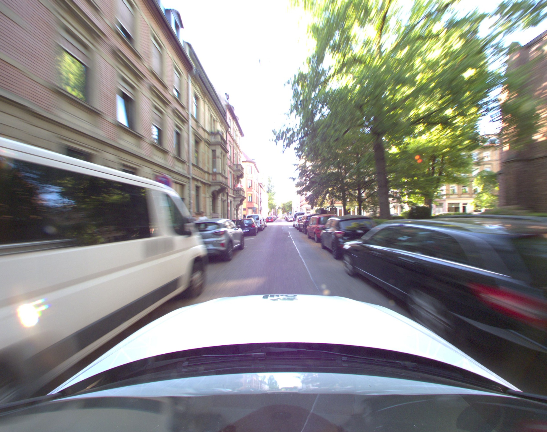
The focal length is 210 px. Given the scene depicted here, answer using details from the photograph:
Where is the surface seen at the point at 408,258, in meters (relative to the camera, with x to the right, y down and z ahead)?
(1.99, 0.61, 3.06)

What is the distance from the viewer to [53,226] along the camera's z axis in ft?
5.61

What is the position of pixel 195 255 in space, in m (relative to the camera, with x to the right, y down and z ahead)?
(-1.53, 0.77, 4.17)

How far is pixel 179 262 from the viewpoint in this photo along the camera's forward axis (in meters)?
3.49

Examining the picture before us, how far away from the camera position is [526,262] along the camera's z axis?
198 cm

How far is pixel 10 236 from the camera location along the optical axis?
1419 millimetres

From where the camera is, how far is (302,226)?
19.1 meters

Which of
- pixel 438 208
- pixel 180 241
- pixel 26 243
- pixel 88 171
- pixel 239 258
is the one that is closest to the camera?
pixel 26 243

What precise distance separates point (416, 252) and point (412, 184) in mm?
20931

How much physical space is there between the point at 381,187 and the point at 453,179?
24.9m

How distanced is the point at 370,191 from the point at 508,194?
41.2 feet

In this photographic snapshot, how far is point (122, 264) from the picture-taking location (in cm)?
235

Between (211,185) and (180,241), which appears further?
(211,185)

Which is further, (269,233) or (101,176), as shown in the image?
(269,233)

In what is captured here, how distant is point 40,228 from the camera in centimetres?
160

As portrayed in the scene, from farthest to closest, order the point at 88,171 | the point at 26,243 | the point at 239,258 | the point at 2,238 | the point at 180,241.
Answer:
the point at 239,258, the point at 180,241, the point at 88,171, the point at 26,243, the point at 2,238

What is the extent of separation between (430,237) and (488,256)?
2.36 feet

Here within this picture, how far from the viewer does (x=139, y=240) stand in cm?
261

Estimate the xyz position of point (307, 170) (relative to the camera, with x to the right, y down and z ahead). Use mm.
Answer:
(4011, -5316, 24520)

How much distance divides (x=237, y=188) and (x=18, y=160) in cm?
3032

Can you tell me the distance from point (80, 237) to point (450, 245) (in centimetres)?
391

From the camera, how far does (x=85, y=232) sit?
1944mm

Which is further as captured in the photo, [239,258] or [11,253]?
[239,258]
